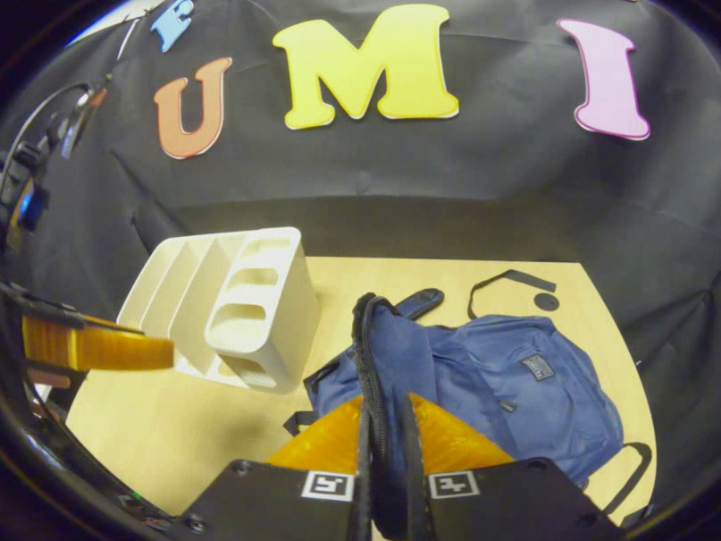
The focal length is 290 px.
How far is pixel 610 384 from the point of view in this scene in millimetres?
321

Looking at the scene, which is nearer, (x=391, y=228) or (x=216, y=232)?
(x=391, y=228)

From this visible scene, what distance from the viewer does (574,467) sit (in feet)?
0.608

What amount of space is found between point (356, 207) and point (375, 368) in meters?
0.558

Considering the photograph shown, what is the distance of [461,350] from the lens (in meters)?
0.386

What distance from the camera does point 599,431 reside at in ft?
0.701

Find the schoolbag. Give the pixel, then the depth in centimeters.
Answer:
[519, 382], 32.2 centimeters

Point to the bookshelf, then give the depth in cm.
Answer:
(232, 307), 39.4 cm

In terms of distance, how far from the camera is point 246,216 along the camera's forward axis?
743mm

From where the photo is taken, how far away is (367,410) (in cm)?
11.4

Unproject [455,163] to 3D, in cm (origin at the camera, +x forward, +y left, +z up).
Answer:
(52.7, -18.2, 24.4)

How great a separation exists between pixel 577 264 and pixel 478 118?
1.539 ft

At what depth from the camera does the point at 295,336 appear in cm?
43.7

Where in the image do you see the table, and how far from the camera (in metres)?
[171,427], 0.363 metres

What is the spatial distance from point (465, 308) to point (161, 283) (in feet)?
1.879

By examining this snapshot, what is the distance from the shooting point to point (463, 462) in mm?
71

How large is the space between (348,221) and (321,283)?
177mm

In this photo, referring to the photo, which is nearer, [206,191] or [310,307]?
[310,307]

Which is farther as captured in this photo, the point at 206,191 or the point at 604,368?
the point at 206,191

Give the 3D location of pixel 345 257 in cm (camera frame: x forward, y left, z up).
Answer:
(76.3, 3.9, 4.1)
